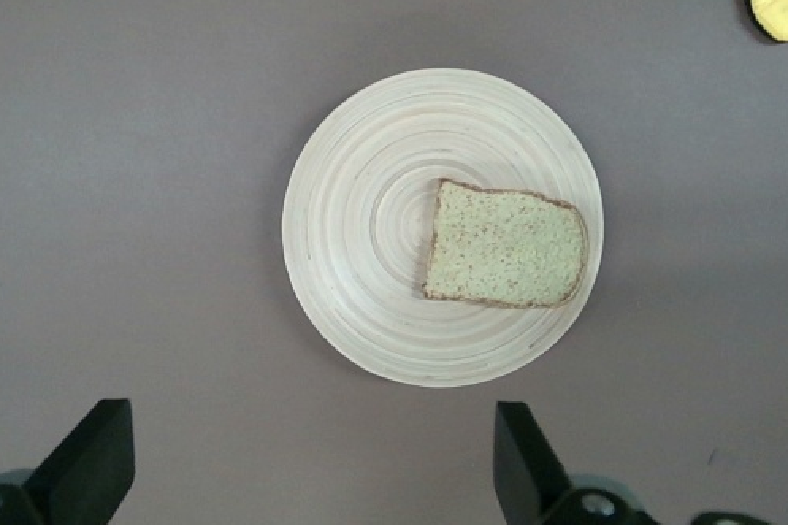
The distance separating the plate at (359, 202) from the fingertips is 44.1 cm.
